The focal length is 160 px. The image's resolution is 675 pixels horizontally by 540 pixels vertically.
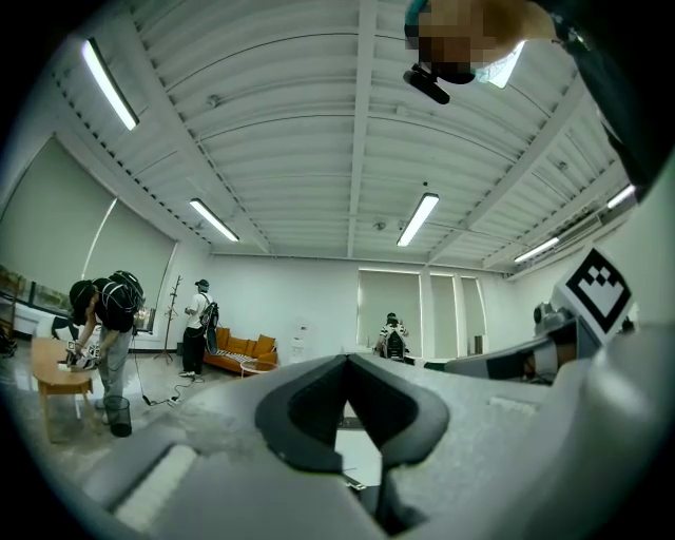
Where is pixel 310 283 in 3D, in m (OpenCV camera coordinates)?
(-0.646, 0.186, 3.257)

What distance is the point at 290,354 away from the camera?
2567 mm

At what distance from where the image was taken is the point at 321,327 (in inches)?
117.49

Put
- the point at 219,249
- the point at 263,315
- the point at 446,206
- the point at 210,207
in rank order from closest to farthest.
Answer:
1. the point at 446,206
2. the point at 210,207
3. the point at 263,315
4. the point at 219,249

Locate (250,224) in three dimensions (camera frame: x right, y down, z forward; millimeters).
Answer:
(-1571, -868, 2447)

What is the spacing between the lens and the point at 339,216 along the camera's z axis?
2.24 m

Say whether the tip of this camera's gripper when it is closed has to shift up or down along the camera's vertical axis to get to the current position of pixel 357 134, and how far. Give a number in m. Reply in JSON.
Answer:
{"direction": "up", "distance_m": 1.218}

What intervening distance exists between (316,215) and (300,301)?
1722 mm

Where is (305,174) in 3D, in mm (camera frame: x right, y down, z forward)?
(-415, -1144, 1614)

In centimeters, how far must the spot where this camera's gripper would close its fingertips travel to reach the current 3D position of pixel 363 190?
202.9

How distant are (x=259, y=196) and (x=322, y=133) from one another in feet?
4.09

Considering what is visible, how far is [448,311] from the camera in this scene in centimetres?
315.5

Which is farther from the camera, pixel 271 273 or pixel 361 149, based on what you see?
pixel 271 273

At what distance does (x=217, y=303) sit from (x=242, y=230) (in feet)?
5.85

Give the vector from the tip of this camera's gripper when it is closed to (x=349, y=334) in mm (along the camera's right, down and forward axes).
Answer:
(147, 1122, 2845)

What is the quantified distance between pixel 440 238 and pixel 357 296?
77.74 inches

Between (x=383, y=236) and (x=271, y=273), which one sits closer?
(x=383, y=236)

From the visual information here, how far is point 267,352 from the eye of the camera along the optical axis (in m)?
2.63

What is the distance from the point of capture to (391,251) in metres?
3.27

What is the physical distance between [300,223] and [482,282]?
443.7 centimetres

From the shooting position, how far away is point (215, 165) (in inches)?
53.38

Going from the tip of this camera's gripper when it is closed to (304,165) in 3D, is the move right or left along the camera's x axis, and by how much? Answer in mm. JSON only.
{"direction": "left", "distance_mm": 412}

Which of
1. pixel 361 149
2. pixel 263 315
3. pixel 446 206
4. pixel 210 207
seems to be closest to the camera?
pixel 361 149

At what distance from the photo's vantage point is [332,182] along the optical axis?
172.8cm

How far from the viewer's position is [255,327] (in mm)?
2939

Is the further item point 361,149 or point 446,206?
point 446,206

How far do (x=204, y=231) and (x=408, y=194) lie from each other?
3948 millimetres
